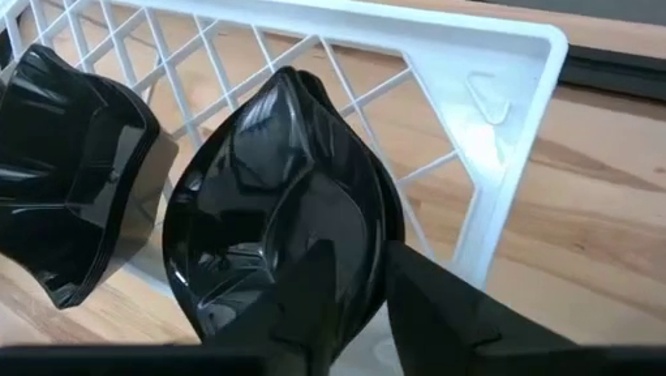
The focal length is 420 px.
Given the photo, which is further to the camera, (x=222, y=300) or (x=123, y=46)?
(x=123, y=46)

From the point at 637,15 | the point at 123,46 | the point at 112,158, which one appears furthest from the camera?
the point at 637,15

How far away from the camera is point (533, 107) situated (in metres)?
0.132

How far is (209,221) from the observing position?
0.145m

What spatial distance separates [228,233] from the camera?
14.2cm

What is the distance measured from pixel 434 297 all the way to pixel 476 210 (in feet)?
0.247

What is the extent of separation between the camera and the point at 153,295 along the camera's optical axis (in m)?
0.381

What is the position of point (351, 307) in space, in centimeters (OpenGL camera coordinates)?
(0.5, -3.4, -12.0)

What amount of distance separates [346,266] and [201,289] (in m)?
0.051

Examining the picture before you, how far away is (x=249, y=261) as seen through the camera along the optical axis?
13.9 cm

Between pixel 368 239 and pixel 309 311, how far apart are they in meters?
0.058

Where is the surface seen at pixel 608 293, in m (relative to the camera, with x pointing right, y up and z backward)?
(0.163, -0.062, -0.254)

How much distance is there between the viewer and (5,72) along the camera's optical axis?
0.242 metres

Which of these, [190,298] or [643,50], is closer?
[190,298]

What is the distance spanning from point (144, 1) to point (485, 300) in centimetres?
22.0

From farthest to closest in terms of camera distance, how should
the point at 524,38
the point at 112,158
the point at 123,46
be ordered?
the point at 123,46 > the point at 112,158 > the point at 524,38

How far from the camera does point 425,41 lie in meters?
0.156

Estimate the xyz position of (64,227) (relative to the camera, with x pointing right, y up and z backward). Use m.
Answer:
(-0.121, -0.018, -0.186)

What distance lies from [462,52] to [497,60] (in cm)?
1.3

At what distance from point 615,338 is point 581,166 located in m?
0.103

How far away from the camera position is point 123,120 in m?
0.163

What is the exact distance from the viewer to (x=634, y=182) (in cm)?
25.1

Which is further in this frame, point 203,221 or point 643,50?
point 643,50
